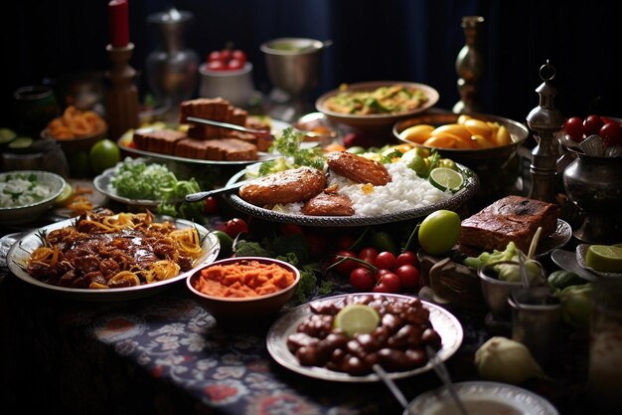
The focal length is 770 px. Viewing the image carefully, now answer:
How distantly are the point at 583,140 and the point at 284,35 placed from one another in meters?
3.28

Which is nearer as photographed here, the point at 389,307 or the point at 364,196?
the point at 389,307

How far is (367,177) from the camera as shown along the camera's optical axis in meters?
2.78

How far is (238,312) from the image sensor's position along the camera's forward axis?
2.12 meters

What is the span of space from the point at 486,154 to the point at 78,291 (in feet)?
5.37

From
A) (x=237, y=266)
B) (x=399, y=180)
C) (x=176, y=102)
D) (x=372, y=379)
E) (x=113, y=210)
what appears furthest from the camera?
(x=176, y=102)

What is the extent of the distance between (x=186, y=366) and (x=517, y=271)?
913 mm

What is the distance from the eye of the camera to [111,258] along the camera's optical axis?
2467mm

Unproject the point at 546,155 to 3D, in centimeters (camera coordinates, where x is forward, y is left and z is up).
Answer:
(272, -84, 18)

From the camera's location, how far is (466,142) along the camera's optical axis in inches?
122

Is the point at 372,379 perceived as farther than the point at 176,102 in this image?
No

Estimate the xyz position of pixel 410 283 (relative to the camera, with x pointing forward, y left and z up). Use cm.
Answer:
(242, -32, -24)

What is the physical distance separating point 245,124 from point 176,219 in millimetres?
988

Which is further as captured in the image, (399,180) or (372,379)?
(399,180)

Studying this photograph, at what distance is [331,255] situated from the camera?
8.65ft

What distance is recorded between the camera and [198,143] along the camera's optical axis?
344 centimetres

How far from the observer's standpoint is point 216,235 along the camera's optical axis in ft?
8.86

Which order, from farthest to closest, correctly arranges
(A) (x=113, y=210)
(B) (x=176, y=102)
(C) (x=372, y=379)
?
(B) (x=176, y=102)
(A) (x=113, y=210)
(C) (x=372, y=379)

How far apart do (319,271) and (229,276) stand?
39 centimetres

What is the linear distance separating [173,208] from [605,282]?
5.62 feet

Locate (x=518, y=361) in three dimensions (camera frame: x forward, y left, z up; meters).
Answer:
(1.86, -0.50, -0.37)

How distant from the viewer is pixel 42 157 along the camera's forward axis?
344 centimetres

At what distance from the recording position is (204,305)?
84.4 inches
